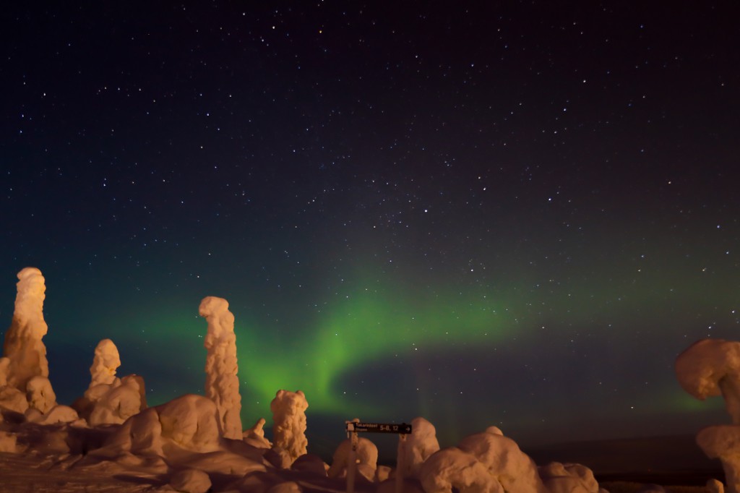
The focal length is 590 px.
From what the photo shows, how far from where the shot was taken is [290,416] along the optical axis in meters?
39.8

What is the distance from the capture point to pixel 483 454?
54.5 feet

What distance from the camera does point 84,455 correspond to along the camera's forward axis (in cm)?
2130

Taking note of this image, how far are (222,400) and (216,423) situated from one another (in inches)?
447

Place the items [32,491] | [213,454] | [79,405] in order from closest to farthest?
[32,491] → [213,454] → [79,405]

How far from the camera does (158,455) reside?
2127cm

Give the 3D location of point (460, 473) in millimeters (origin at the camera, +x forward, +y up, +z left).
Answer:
(15758, -6085, -2436)

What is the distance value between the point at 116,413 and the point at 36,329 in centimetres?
1239

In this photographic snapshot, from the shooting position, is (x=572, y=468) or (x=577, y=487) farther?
(x=572, y=468)

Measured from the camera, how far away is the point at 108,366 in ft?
133

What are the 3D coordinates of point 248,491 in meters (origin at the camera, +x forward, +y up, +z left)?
(17.47, -7.28, 3.63)

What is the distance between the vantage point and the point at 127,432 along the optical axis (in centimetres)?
2231

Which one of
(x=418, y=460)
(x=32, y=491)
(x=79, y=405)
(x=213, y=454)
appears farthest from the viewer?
(x=79, y=405)

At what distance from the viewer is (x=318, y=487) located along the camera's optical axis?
1914 centimetres

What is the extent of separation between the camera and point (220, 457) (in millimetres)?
21812

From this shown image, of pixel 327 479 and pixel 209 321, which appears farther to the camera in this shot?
pixel 209 321

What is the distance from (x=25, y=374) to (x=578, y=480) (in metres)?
33.7

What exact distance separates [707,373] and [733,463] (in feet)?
8.84

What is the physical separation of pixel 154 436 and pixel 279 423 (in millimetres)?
18766

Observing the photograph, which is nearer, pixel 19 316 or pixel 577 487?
pixel 577 487

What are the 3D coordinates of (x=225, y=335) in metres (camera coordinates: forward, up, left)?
(35.62, -5.38, 8.80)

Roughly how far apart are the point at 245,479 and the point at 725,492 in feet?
50.0

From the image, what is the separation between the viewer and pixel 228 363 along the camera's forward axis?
3525cm
